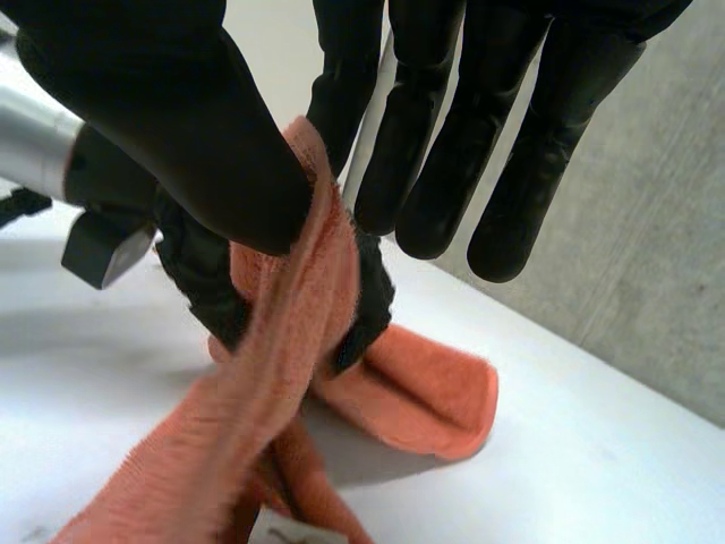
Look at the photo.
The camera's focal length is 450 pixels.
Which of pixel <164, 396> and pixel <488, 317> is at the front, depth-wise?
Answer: Pixel <164, 396>.
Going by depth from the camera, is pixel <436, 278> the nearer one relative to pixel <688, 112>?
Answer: No.
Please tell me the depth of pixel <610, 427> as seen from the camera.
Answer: 0.484m.
